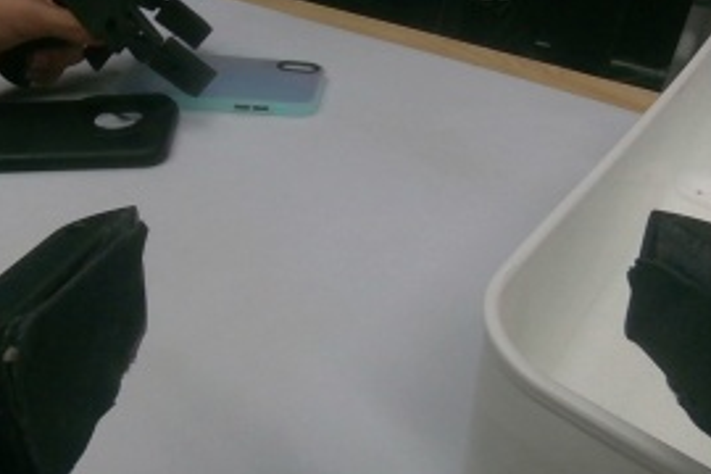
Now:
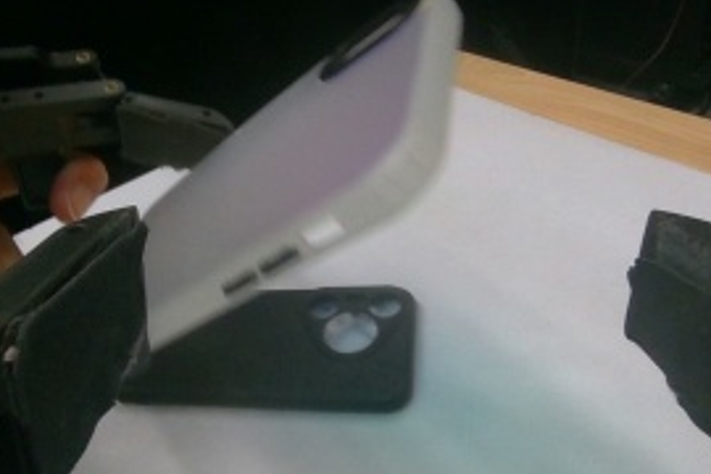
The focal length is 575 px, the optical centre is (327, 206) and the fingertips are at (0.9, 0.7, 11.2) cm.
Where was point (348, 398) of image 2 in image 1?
[110, 152]
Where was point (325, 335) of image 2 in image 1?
[95, 121]
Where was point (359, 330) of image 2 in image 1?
[124, 118]
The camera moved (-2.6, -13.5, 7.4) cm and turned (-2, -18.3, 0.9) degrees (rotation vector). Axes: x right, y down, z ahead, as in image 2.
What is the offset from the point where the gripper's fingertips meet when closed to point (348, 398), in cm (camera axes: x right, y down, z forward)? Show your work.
Match in image 1: (110, 152)
Lens distortion: small
Corrected for the turn = (110, 152) rotated by (2, 18.3, -0.9) degrees = (302, 137)
Shift in y = 137 - 398 = -261 px
Pixels from centre = 137 - 206 = -69 px
Depth = (focal length · move down - pixels from centre · move ahead) / shift = (575 · (-13.5) - (-69) · 7.4) / (-261) = (-7762.5 - (-510.6)) / (-261) = -7251.9 / (-261) = 27.8 cm
Right of the camera = (x - centre x) · depth / focal length = (348 - 327) · 27.8 / 575 = 1.0 cm
Down from the camera = (y - centre y) · depth / focal length = (398 - 206) · 27.8 / 575 = 9.3 cm
Offset = (right, down, depth) - fingertips = (1.0, 9.3, 27.8) - (0.9, 0.7, 11.2) = (0.1, 8.6, 16.6) cm
Is that point where the fingertips would close? no
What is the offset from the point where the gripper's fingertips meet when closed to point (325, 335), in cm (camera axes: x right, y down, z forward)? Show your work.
Match in image 1: (95, 121)
Lens distortion: small
Corrected for the turn = (95, 121) rotated by (2, 18.3, -0.9) degrees = (288, 109)
Shift in y = 109 - 335 = -226 px
Pixels from centre = 109 - 206 = -97 px
Depth = (focal length · move down - pixels from centre · move ahead) / shift = (575 · (-13.5) - (-97) · 7.4) / (-226) = (-7762.5 - (-717.8)) / (-226) = -7044.7 / (-226) = 31.2 cm
Right of the camera = (x - centre x) · depth / focal length = (325 - 327) · 31.2 / 575 = -0.1 cm
Down from the camera = (y - centre y) · depth / focal length = (335 - 206) · 31.2 / 575 = 7.0 cm
Offset = (right, down, depth) - fingertips = (-0.1, 7.0, 31.2) - (0.9, 0.7, 11.2) = (-1.0, 6.3, 20.0) cm
Is that point where the fingertips would close? no
